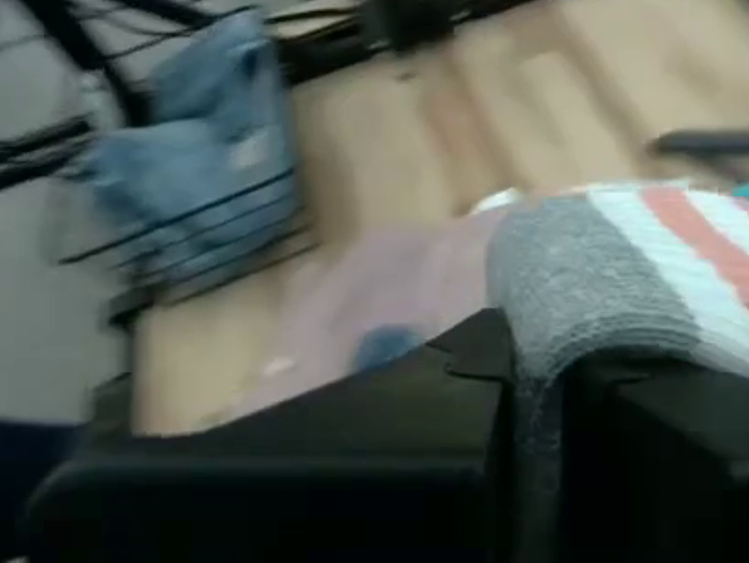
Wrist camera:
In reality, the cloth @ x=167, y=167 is 20cm wide.
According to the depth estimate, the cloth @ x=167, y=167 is 57cm from the camera.
